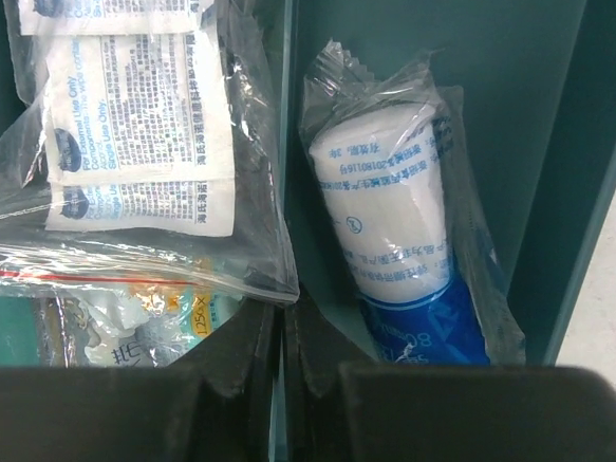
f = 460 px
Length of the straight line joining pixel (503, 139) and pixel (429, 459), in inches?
4.7 inches
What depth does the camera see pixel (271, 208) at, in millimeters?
120 millimeters
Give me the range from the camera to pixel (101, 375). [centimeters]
3.2 centimeters
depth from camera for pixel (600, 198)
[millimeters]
111 millimeters
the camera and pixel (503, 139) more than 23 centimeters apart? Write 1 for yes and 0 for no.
0
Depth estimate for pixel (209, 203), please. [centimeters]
11.7 centimeters
